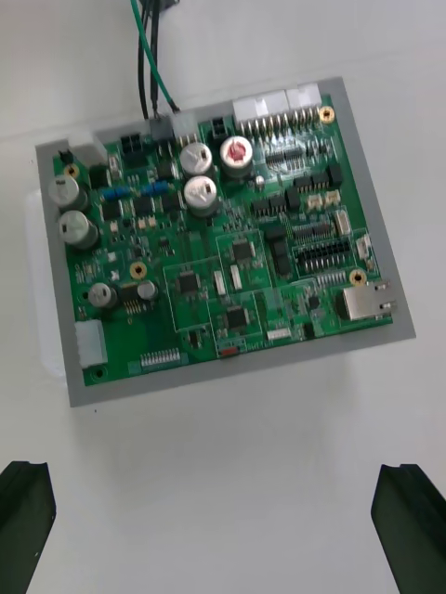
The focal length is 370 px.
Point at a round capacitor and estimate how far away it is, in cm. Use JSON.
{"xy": [73, 227], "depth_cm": 19.8}
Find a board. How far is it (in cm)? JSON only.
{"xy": [225, 281], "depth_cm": 20.4}
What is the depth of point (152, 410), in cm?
34.0
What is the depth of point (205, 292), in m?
0.203
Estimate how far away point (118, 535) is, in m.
0.325
